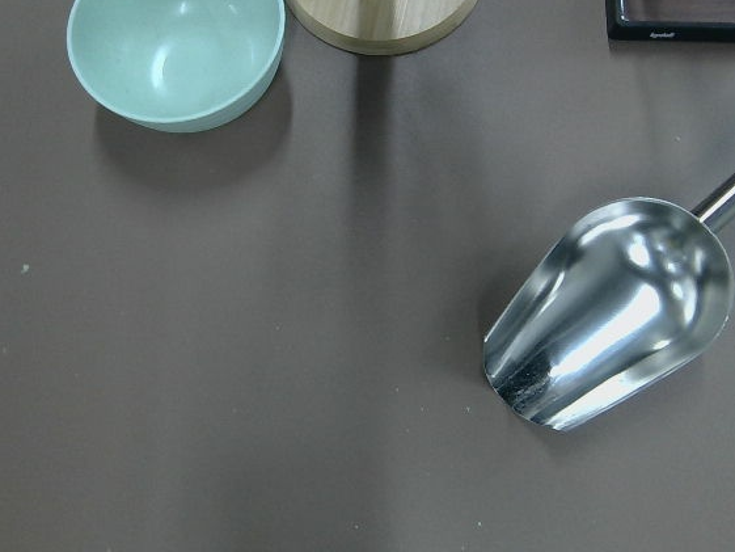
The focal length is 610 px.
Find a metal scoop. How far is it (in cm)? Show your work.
Pixel: (629, 296)
Edge pixels: (614, 202), (700, 352)
Size in pixels = √((700 - 614)² + (352 - 202)²) = 173 px
True size ≈ 9.5 cm
Distance from the camera = focal length × true size / size in pixels = 610 × 9.5 / 173 = 33.5 cm
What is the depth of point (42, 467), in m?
0.361
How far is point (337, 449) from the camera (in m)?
0.360
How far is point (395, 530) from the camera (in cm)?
34.7
